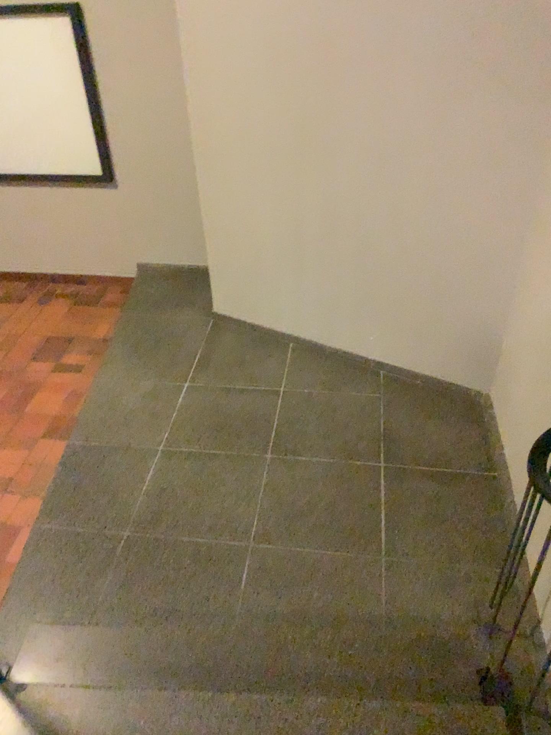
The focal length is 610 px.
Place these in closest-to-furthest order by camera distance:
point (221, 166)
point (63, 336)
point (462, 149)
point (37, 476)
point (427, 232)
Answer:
point (462, 149)
point (427, 232)
point (37, 476)
point (221, 166)
point (63, 336)

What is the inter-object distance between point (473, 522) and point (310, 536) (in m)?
0.74

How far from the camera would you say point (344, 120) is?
298 centimetres

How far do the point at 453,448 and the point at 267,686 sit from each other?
1.60 metres

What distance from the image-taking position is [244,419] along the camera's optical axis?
3.38 meters

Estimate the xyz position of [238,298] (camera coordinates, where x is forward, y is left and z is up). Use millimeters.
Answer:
(4008, 236, 399)

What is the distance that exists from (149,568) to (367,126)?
2.27 meters

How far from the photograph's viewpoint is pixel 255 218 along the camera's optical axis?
3.59 metres

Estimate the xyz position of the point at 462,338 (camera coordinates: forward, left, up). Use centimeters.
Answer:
(330, -101, 11)

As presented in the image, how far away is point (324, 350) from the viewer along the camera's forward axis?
12.5ft

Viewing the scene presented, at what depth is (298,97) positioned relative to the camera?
305cm

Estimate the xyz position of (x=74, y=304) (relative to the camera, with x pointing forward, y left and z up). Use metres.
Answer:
(4.72, 1.54, 0.43)

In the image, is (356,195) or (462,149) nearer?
(462,149)

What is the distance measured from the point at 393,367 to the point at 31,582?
2209 mm

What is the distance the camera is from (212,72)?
10.6 feet

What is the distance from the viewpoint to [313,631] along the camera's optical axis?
89.1 inches

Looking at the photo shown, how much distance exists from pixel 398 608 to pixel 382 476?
73 centimetres

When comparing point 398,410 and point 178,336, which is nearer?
point 398,410

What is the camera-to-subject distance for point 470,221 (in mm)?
2922

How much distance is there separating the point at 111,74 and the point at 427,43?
88.5 inches

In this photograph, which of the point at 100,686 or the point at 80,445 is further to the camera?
the point at 80,445

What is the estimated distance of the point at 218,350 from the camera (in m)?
3.90

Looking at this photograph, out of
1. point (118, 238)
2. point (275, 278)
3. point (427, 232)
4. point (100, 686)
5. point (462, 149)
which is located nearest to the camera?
point (100, 686)
